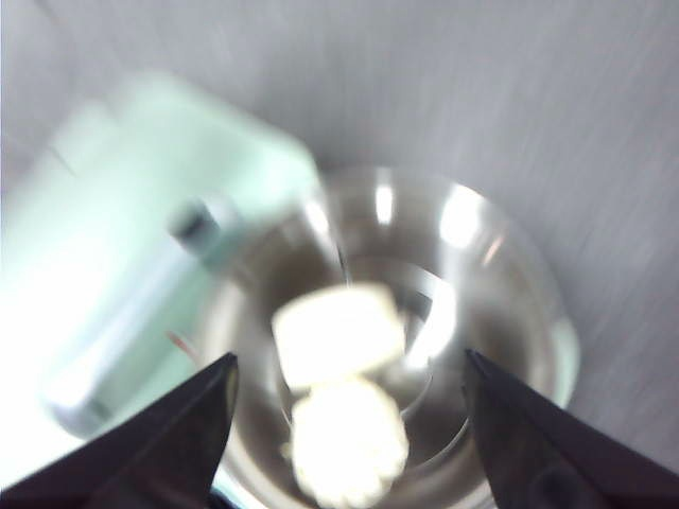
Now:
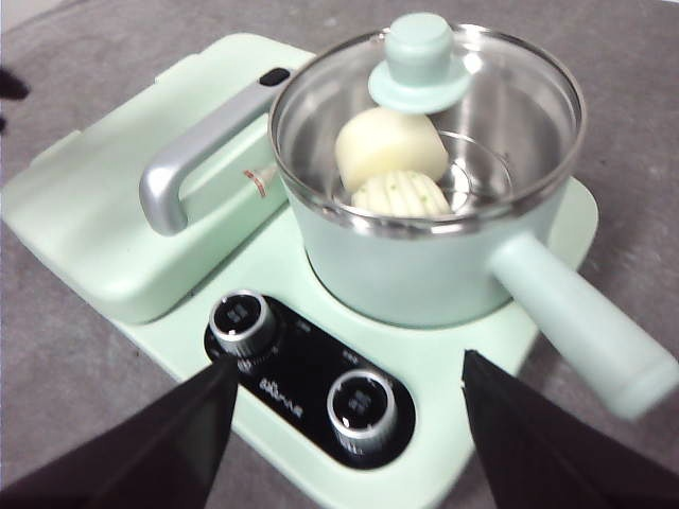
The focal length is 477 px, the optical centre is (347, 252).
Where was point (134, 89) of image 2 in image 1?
[44, 118]
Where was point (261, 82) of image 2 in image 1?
[169, 230]
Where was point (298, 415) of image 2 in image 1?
out of view
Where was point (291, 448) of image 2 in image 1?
out of view
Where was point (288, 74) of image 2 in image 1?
[207, 218]
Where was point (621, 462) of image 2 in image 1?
on the gripper
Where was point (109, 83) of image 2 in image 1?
[15, 108]
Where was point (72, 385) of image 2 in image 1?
out of view
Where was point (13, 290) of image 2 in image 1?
out of view
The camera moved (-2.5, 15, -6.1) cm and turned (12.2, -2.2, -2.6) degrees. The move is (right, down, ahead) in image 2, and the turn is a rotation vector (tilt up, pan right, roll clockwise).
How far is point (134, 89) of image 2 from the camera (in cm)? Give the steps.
In image 1: (44, 118)
Lens distortion: small
Corrected for the turn = (44, 118) rotated by (-12.2, 2.2, 2.6) degrees = (84, 212)
Shift in y = 212 − 89 = 123 px
Pixels from centre = 212 − 252 = -40 px
Depth = (focal length × move down − pixels from centre × move ahead) ÷ shift = (477 × 15 − (-40) × (-6.1)) ÷ 123 = (7155 − 244) ÷ 123 = 6911 ÷ 123 = 56.2 cm
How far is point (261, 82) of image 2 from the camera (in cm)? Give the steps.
In image 1: (169, 230)
Lens distortion: small
Corrected for the turn = (169, 230) rotated by (-12.2, 2.2, 2.6) degrees = (187, 324)
Shift in y = 324 − 82 = 242 px
Pixels from centre = 324 − 252 = 72 px
Depth = (focal length × move down − pixels from centre × move ahead) ÷ shift = (477 × 15 − 72 × (-6.1)) ÷ 242 = (7155 − (-439.2)) ÷ 242 = 7594.2 ÷ 242 = 31.4 cm
